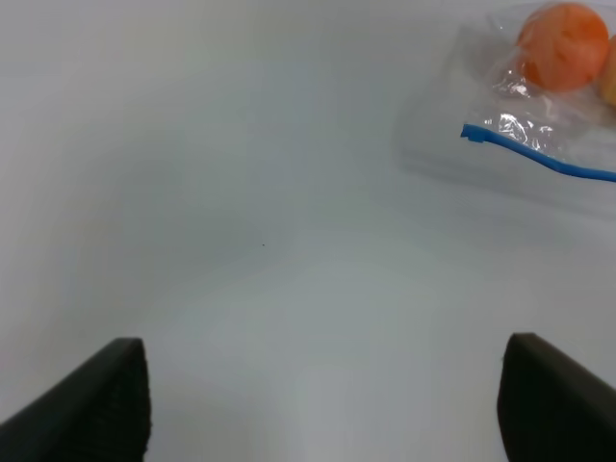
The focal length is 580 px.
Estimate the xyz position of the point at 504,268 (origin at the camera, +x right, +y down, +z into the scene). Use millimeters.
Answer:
(150, 26, 461)

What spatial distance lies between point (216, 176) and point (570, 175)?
0.306 meters

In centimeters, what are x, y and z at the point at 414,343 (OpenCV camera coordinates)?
(7.3, 7.9, 42.5)

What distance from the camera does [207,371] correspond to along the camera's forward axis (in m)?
0.409

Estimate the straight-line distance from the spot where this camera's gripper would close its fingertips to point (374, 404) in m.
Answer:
0.290

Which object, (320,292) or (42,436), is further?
(320,292)

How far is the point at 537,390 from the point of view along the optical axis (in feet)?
0.349

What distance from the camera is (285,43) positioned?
0.583 meters

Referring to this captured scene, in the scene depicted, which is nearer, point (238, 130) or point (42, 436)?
point (42, 436)

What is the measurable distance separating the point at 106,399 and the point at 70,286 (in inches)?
14.59

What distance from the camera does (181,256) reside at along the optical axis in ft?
1.502

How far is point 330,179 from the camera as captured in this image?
0.501m

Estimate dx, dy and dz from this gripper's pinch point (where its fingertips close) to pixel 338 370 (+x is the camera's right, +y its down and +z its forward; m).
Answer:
(0.014, 0.065, 0.288)

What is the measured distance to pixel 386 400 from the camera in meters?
0.400

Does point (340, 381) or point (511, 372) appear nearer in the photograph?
point (511, 372)

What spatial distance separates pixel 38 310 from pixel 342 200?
0.247 meters

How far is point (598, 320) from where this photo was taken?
0.437 meters

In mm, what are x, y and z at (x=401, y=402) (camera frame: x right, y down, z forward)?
(60, 115, 400)

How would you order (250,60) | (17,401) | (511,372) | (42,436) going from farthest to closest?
(250,60) → (17,401) → (511,372) → (42,436)

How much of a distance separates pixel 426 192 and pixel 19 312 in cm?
33.0

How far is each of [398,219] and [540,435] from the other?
381mm

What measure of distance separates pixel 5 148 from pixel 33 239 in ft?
0.323

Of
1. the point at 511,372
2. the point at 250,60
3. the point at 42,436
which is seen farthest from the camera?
the point at 250,60

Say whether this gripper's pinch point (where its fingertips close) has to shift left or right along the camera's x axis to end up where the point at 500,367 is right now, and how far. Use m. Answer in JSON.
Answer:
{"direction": "right", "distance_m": 0.129}

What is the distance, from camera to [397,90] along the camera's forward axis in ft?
1.828

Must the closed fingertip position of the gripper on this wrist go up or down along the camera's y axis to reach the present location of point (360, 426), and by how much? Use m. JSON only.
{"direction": "down", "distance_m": 0.098}

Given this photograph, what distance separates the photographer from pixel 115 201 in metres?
0.481
